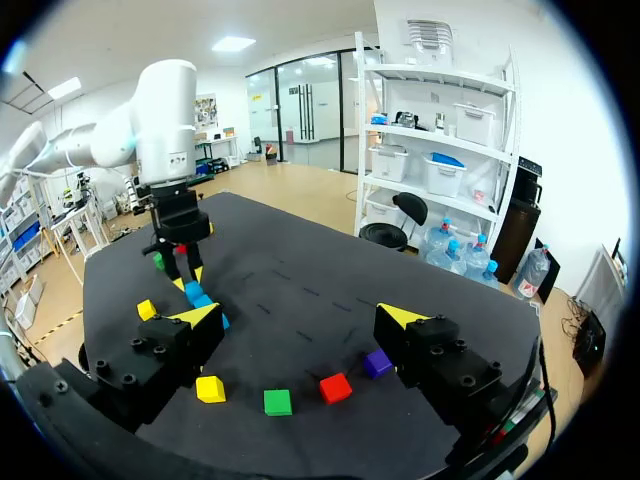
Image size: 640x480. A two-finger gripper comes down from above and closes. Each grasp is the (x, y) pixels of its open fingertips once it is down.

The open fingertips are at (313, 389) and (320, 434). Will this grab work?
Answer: No

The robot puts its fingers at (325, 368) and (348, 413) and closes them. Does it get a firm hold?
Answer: Yes

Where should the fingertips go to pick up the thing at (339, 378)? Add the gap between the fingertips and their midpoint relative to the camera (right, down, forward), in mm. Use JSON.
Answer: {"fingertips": [[314, 399], [352, 383]], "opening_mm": 54, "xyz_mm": [37, 202, 210]}

